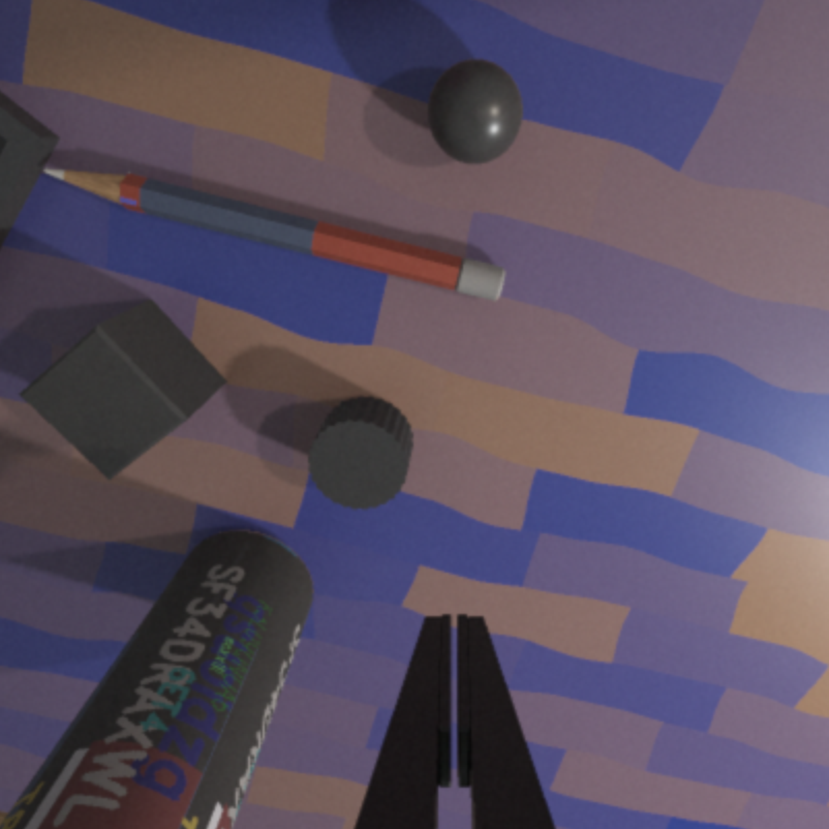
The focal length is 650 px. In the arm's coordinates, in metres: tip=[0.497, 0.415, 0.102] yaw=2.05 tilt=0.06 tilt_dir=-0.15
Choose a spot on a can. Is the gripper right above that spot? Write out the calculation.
Can: pixel (154, 751)
Spot straight below the gripper: (466, 384)
Gap right in the picture ~ -0.077 m
Gap up in the picture ~ -0.061 m
Picture right, in the arm's axes = (cos(yaw), sin(yaw)) = (cos(2.05), sin(2.05)) = (-0.461, 0.887)
Picture up, in the arm's axes = (-sin(yaw), cos(yaw)) = (-0.887, -0.461)
Move = gap right * picture right + gap up * picture up = -0.077 * (-0.461, 0.887) + (-0.061) * (-0.887, -0.461) = (0.090, -0.040) m
Goal = tip + move = (0.497, 0.415) + (0.090, -0.040) = (0.587, 0.375) m
Length of the move = sqrt(0.090**2 + (-0.040)**2) = 0.098 m
Lined up (within 0.02 m)? 0.098 >= 0.02, so no
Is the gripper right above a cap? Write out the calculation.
Cap: pixel (362, 453)
Spot straight below the gripper: (466, 384)
Gap right in the picture ~ -0.035 m
Gap up in the picture ~ -0.017 m
Picture right, in the arm's axes = (cos(yaw), sin(yaw)) = (cos(2.05), sin(2.05)) = (-0.461, 0.887)
Picture up, in the arm's axes = (-sin(yaw), cos(yaw)) = (-0.887, -0.461)
Move = gap right * picture right + gap up * picture up = -0.035 * (-0.461, 0.887) + (-0.017) * (-0.887, -0.461) = (0.031, -0.023) m
Goal = tip + move = (0.497, 0.415) + (0.031, -0.023) = (0.528, 0.392) m
Length of the move = sqrt(0.031**2 + (-0.023)**2) = 0.039 m
Lined up (within 0.02 m)? 0.039 >= 0.02, so no
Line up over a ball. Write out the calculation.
Ball: pixel (474, 110)
Spot straight below the gripper: (466, 384)
Gap right in the picture ~ 0.002 m
Gap up in the picture ~ 0.086 m
Picture right, in the arm's axes = (cos(yaw), sin(yaw)) = (cos(2.05), sin(2.05)) = (-0.461, 0.887)
Picture up, in the arm's axes = (-sin(yaw), cos(yaw)) = (-0.887, -0.461)
Move = gap right * picture right + gap up * picture up = 0.002 * (-0.461, 0.887) + 0.086 * (-0.887, -0.461) = (-0.077, -0.038) m
Goal = tip + move = (0.497, 0.415) + (-0.077, -0.038) = (0.420, 0.377) m
Length of the move = sqrt((-0.077)**2 + (-0.038)**2) = 0.086 m
Lined up to begin with (within 0.02 m)? 0.086 >= 0.02, so no
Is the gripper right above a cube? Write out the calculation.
Cube: pixel (125, 387)
Spot straight below the gripper: (466, 384)
Gap right in the picture ~ -0.102 m
Gap up in the picture ~ 0.011 m
Picture right, in the arm's axes = (cos(yaw), sin(yaw)) = (cos(2.05), sin(2.05)) = (-0.461, 0.887)
Picture up, in the arm's axes = (-sin(yaw), cos(yaw)) = (-0.887, -0.461)
Move = gap right * picture right + gap up * picture up = -0.102 * (-0.461, 0.887) + 0.011 * (-0.887, -0.461) = (0.037, -0.096) m
Goal = tip + move = (0.497, 0.415) + (0.037, -0.096) = (0.534, 0.319) m
Length of the move = sqrt(0.037**2 + (-0.096)**2) = 0.103 m
Lined up (within 0.02 m)? 0.103 >= 0.02, so no
